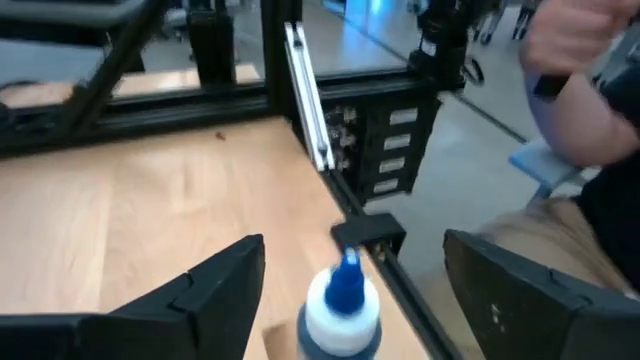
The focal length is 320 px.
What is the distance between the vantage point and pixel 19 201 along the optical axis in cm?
27.3

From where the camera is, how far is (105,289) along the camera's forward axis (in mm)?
216

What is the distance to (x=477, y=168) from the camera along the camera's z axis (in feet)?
5.727

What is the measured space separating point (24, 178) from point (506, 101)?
2.718 metres

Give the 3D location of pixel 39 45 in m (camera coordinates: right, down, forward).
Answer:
(-0.441, -0.215, 0.499)

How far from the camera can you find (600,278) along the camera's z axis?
1.520 feet

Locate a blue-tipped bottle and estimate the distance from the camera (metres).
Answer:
[340,310], 0.111 metres

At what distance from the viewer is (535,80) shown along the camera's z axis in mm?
388

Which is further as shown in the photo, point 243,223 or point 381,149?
point 381,149

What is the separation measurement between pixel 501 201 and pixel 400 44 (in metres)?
2.074

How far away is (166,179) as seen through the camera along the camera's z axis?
0.304 meters

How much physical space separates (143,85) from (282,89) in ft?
0.746

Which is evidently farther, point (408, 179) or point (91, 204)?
point (408, 179)

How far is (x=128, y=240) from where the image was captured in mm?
248

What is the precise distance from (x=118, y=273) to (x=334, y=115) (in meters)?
0.307

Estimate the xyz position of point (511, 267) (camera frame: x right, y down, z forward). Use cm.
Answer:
(4.5, 2.0, 7.6)

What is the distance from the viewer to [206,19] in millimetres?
376

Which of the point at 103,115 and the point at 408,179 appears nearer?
the point at 103,115
